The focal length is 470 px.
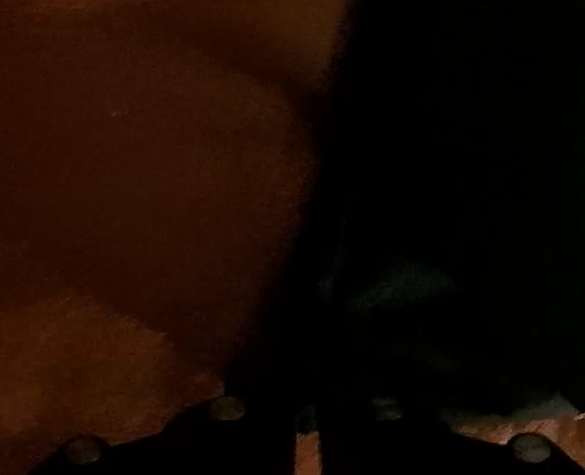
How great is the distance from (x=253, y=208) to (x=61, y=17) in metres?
0.076

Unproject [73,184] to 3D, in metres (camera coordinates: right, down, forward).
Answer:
(-0.057, -0.013, 0.112)

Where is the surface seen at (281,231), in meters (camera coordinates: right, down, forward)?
(-0.003, -0.002, 0.136)

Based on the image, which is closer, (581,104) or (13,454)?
(13,454)

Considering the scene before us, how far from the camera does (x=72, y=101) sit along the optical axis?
0.357ft

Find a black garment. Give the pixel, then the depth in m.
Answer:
[498, 136], 0.153 m

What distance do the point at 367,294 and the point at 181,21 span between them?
0.096 meters

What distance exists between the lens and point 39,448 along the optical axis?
11.3 cm

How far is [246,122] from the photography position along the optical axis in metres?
0.128

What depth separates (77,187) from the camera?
0.112m

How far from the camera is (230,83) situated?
12.4 cm

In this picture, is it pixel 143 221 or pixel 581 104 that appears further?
pixel 581 104

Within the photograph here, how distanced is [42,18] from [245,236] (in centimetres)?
8.4

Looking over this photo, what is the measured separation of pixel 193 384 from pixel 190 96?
0.270ft

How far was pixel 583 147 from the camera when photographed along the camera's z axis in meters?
0.173

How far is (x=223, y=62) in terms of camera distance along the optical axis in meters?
0.123

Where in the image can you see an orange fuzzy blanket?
(4, 60)

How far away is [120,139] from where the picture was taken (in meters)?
0.114

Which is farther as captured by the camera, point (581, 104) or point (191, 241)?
point (581, 104)
